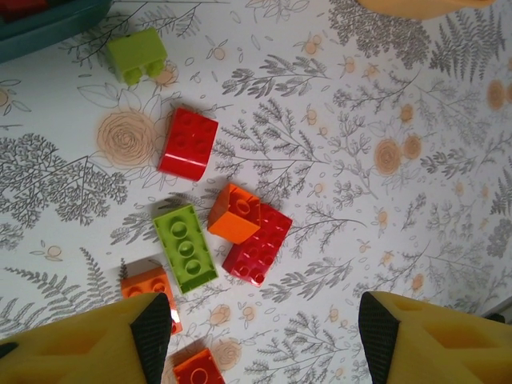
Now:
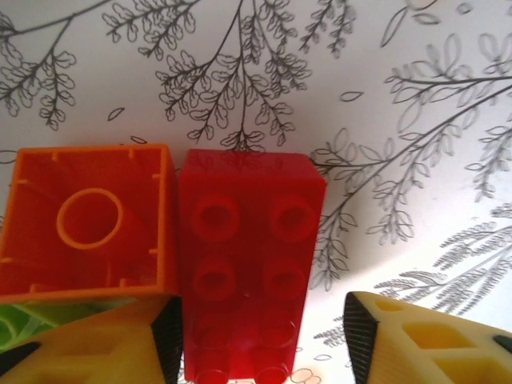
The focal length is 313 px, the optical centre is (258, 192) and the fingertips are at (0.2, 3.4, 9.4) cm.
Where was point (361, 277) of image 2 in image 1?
[282, 268]
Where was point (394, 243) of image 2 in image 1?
[295, 258]
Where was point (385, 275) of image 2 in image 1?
[289, 270]
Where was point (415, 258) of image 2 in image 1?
[299, 267]
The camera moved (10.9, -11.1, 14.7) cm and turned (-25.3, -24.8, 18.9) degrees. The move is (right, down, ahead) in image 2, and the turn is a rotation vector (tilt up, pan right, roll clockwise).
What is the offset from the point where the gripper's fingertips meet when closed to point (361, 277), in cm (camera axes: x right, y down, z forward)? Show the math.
In image 1: (282, 268)
Lens distortion: small
Corrected for the turn = (282, 268) rotated by (25.3, 24.8, -18.9) degrees = (436, 89)
Parallax in y = 89 - 277 = -188 px
Pixels from centre = 89 - 192 = -103 px
Depth = (focal length * move down - pixels from centre * move ahead) / parallax = (313 * (-11.1) - (-103) * 14.7) / (-188) = (-3474.3 - (-1514.1)) / (-188) = -1960.2 / (-188) = 10.4 cm
Right of the camera = (x - centre x) * depth / focal length = (361 - 258) * 10.4 / 313 = 3.4 cm
Down from the camera = (y - centre y) * depth / focal length = (277 - 192) * 10.4 / 313 = 2.8 cm
Offset = (right, down, depth) - fingertips = (3.4, 2.8, 10.4) - (0.2, 3.4, 9.4) = (3.2, -0.6, 1.0) cm
Would closing now pinch that exact spot? maybe
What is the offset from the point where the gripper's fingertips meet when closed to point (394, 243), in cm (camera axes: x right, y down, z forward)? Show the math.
In image 1: (295, 258)
Lens distortion: small
Corrected for the turn = (295, 258) rotated by (25.3, 24.8, -18.9) degrees = (451, 72)
Parallax in y = 72 - 243 = -171 px
Pixels from centre = 72 - 192 = -120 px
Depth = (focal length * move down - pixels from centre * move ahead) / parallax = (313 * (-11.1) - (-120) * 14.7) / (-171) = (-3474.3 - (-1764)) / (-171) = -1710.3 / (-171) = 10.0 cm
Right of the camera = (x - centre x) * depth / focal length = (394 - 258) * 10.0 / 313 = 4.3 cm
Down from the camera = (y - centre y) * depth / focal length = (243 - 192) * 10.0 / 313 = 1.6 cm
Offset = (right, down, depth) - fingertips = (4.3, 1.6, 10.0) - (0.2, 3.4, 9.4) = (4.1, -1.8, 0.6) cm
Would closing now pinch that exact spot? maybe
